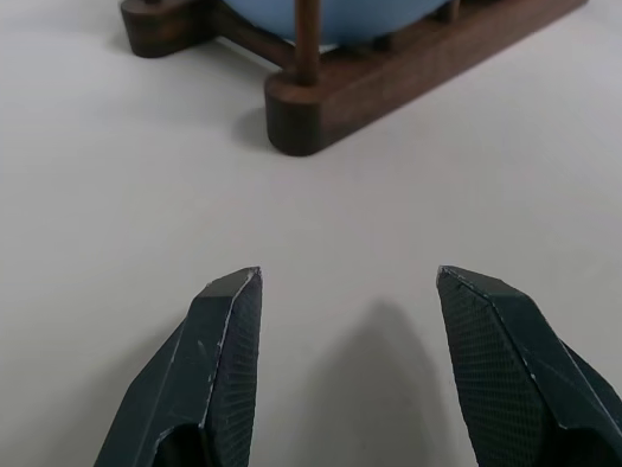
Weighing the surface at (405, 13) against the surface at (456, 305) for camera distance, the nearer is the surface at (456, 305).
The real-world distance between the surface at (427, 128) and the surface at (414, 14) is approximately 39 mm.
The range from the camera to the surface at (540, 319) is 74 mm.
Measured from the camera, the surface at (414, 14) sits behind the surface at (320, 318) by 43 mm.
The camera is separated from the surface at (427, 128) by 172 mm.
The distance between the lens and the surface at (257, 46) is 191 mm.
